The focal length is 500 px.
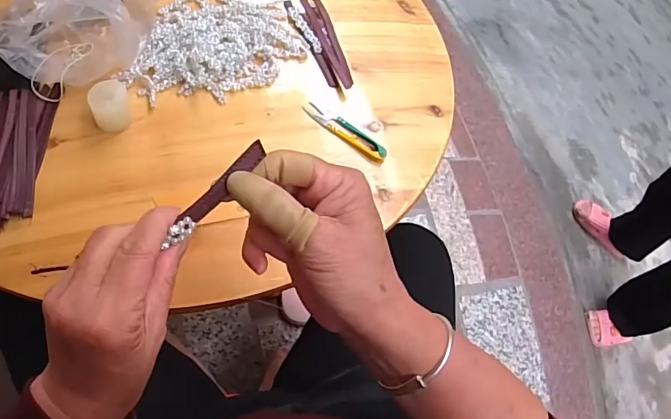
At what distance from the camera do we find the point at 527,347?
1.089 m

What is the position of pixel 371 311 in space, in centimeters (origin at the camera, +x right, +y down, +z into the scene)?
(1.9, 5.2, 25.6)

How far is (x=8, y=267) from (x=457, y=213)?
3.274ft

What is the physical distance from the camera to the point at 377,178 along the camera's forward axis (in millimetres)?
538

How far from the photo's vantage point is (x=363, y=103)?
0.584 m

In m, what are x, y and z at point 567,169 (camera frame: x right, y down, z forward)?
(0.772, -0.174, 1.512)

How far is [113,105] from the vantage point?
0.471m

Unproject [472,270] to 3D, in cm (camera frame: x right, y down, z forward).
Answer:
(32.3, 12.3, 113.0)

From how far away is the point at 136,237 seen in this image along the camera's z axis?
0.740 feet

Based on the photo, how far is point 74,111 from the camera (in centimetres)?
49.4

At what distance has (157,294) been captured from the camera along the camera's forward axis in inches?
9.41

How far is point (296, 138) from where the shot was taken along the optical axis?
21.15 inches

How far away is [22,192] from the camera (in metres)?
0.431

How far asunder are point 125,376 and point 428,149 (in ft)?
1.456
